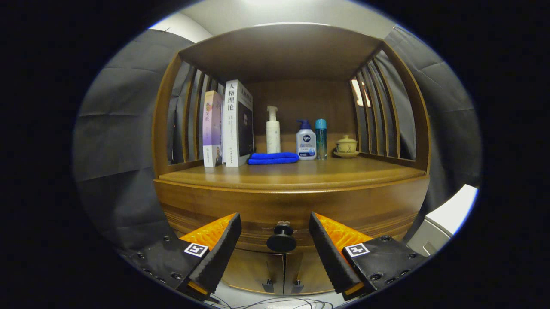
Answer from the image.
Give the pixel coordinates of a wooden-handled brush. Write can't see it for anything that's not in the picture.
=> can't see it
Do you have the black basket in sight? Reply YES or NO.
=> NO
